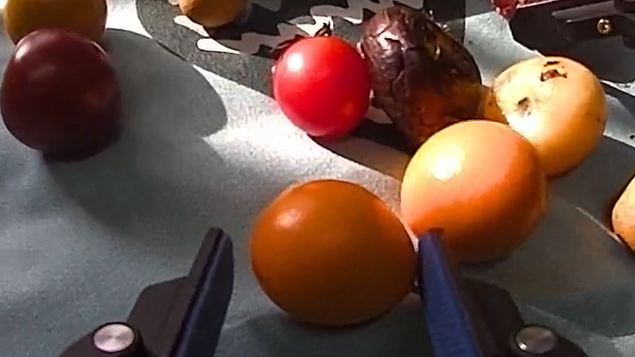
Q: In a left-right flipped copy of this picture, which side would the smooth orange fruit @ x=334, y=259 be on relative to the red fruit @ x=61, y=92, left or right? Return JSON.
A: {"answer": "left"}
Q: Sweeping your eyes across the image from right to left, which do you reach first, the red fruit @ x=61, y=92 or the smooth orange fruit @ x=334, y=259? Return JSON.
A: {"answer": "the smooth orange fruit"}
